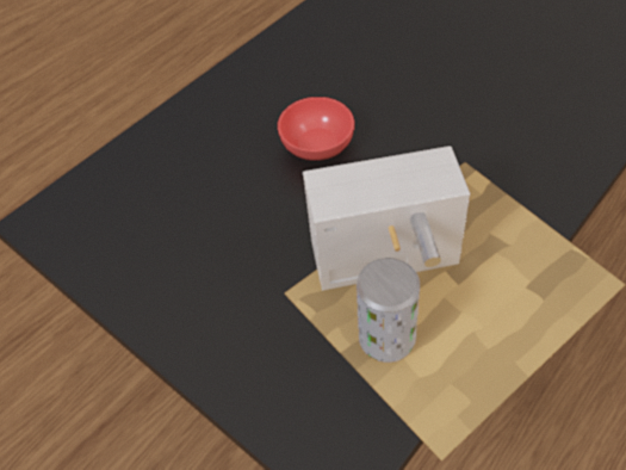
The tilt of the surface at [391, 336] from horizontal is 90 degrees.
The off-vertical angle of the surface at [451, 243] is 0 degrees.
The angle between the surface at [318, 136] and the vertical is 90 degrees.
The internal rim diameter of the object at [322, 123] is 10.2cm.
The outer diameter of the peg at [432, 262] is 1.9cm.
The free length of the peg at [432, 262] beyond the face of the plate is 6.2cm.
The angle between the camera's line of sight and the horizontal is 54 degrees.
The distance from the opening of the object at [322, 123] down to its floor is 3.8cm.
